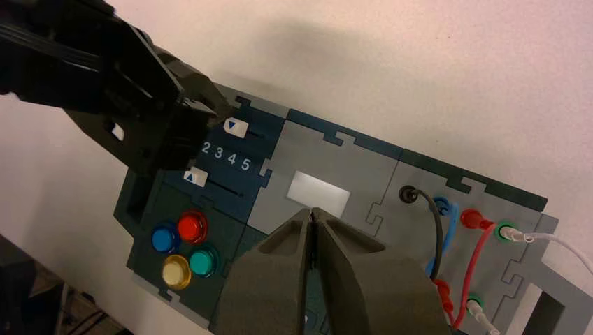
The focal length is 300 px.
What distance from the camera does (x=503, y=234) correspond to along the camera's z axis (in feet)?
0.653

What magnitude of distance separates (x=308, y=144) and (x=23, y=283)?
1.288ft

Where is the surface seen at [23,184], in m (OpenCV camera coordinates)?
(-0.454, 0.032, 0.492)

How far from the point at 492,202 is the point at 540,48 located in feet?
0.562

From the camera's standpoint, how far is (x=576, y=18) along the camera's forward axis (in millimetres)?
262

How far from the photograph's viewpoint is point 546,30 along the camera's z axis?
0.268m

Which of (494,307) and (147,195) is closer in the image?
(494,307)

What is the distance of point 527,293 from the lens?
0.250 metres

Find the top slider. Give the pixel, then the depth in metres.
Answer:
[236,128], 0.268 metres

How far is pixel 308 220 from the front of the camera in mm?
122

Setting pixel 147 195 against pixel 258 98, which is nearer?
pixel 258 98

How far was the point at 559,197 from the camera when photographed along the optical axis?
260 mm

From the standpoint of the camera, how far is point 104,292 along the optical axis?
427 millimetres

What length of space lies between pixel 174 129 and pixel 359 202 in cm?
15.0

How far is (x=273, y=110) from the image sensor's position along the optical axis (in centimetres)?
25.9

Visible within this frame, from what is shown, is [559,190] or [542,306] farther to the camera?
[559,190]

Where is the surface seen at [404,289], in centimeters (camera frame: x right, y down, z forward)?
(2.6, 3.0, 7.1)

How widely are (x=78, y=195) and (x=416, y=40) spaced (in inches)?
20.05
